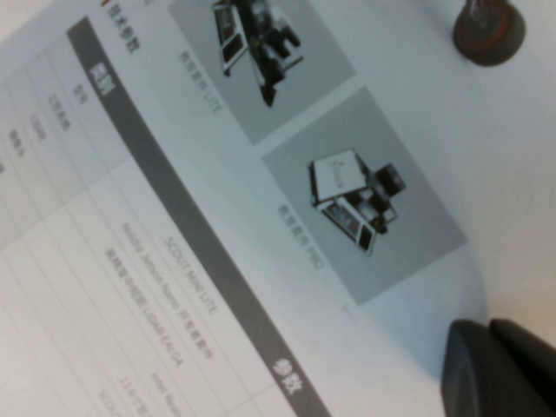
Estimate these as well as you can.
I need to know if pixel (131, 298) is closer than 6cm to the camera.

No

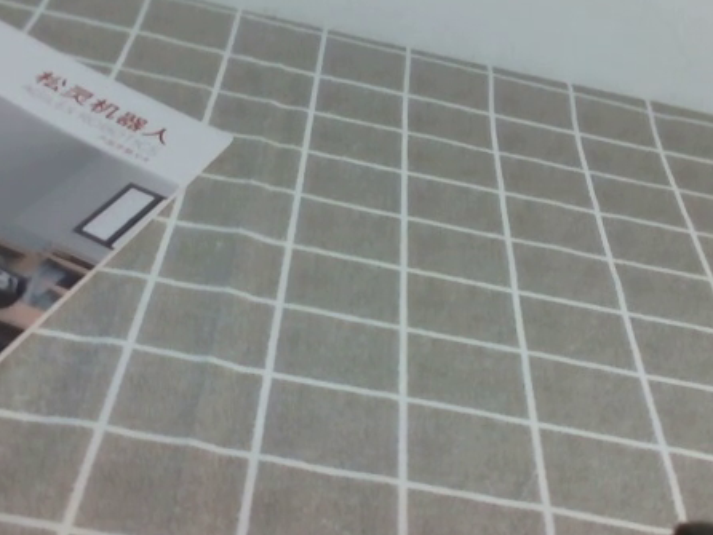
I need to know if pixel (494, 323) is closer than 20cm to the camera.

No

